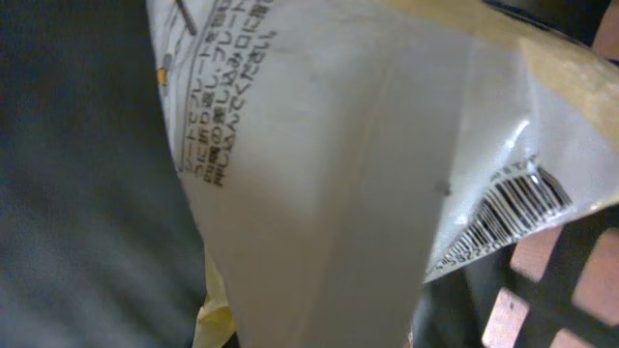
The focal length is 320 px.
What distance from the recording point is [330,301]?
6.9 cm

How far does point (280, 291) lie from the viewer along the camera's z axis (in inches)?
2.83

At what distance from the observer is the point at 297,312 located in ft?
0.226
